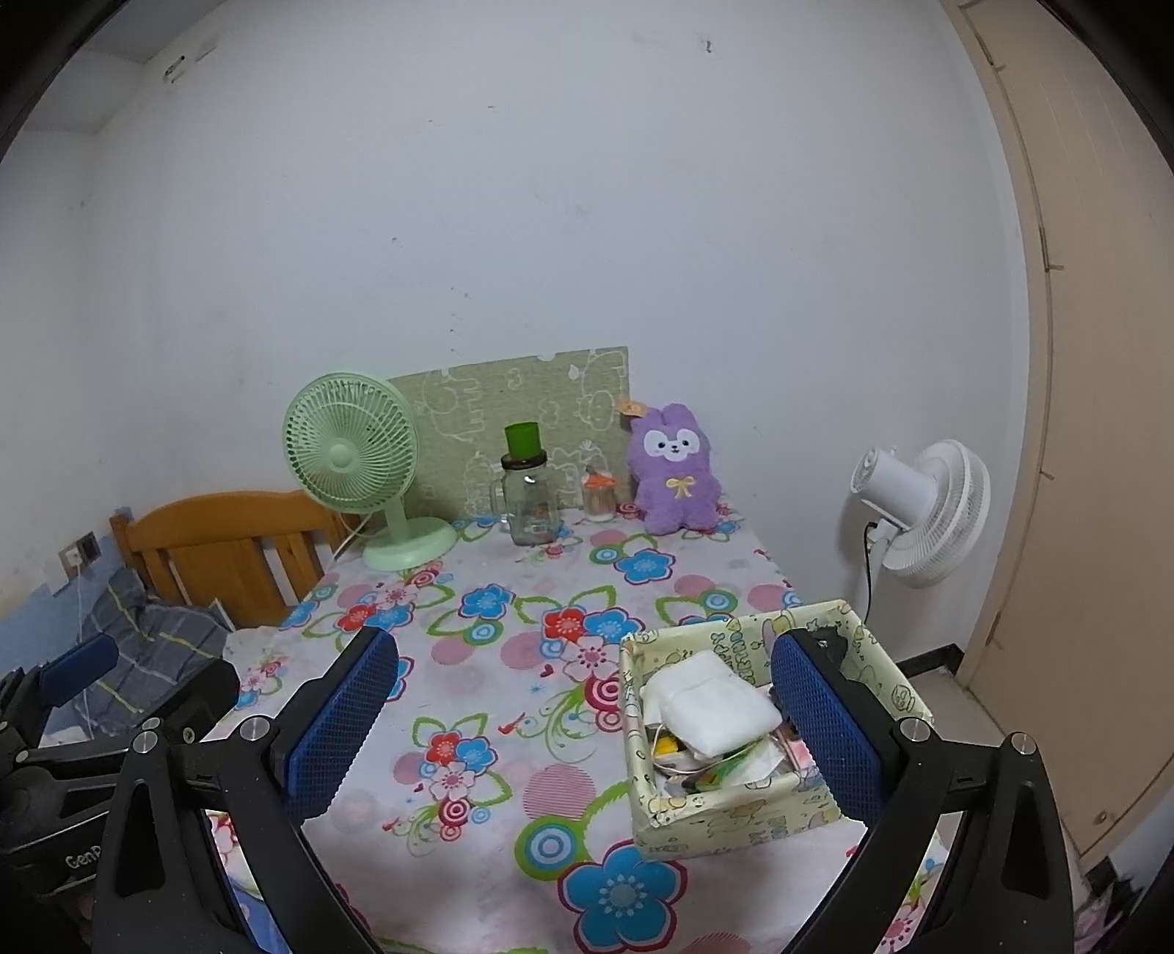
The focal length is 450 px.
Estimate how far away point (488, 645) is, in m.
0.50
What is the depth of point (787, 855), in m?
0.22
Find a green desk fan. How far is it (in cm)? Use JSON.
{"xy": [348, 435], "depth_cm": 56.0}
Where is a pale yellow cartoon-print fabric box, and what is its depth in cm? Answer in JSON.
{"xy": [723, 820], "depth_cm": 20.5}
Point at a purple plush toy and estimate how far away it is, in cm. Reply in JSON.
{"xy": [679, 492], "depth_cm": 69.1}
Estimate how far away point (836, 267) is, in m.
0.68
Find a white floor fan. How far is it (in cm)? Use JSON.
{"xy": [931, 505], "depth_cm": 63.7}
